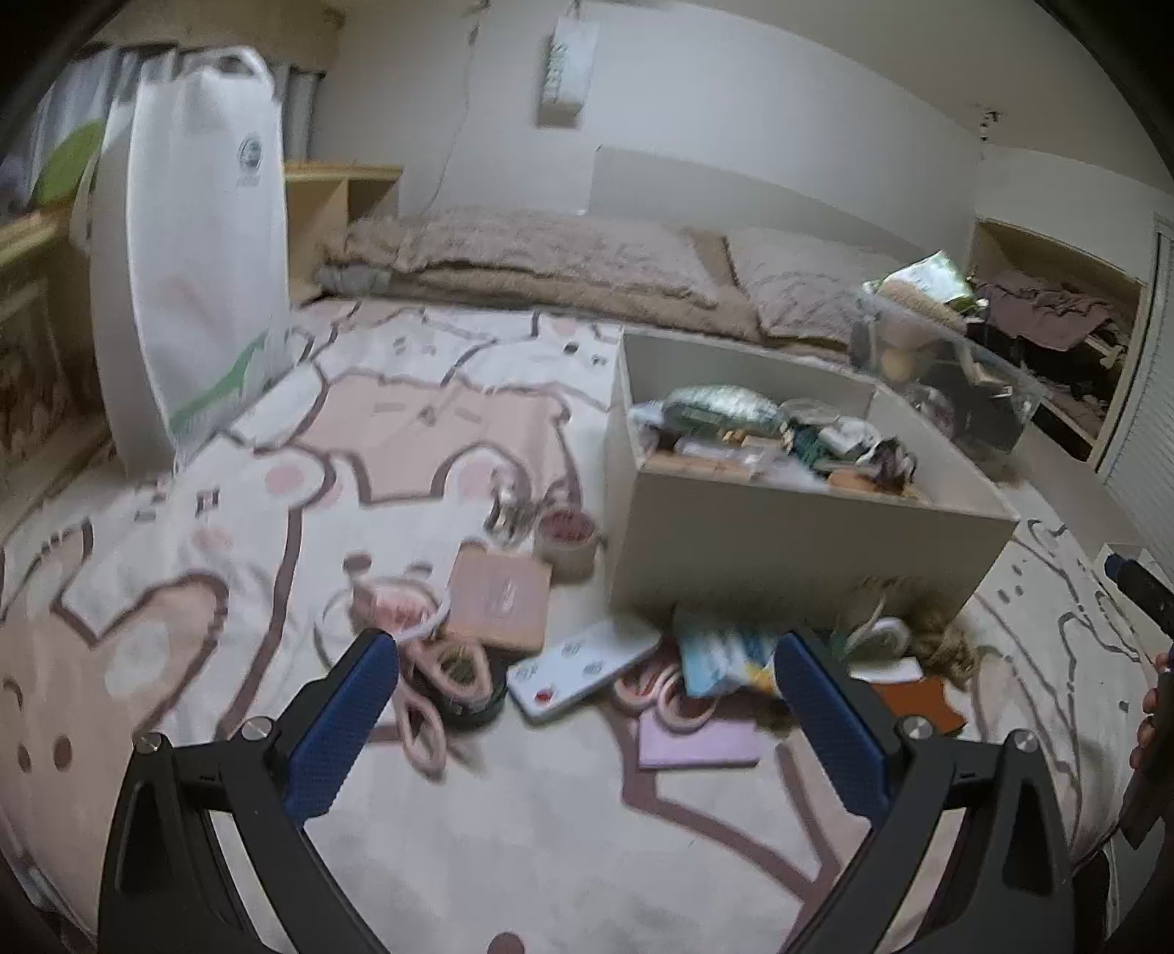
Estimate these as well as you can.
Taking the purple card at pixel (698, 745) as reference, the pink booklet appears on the left side in the photo.
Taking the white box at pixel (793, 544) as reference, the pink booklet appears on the left side in the photo.
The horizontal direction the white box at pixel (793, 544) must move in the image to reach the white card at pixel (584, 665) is left.
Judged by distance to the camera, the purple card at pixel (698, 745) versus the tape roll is closer.
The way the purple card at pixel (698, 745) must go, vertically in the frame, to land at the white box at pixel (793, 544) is up.
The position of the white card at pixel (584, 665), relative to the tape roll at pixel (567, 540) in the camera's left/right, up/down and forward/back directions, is 0 inches to the right, 2 inches down and 3 inches back.
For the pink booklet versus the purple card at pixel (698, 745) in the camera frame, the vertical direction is up.
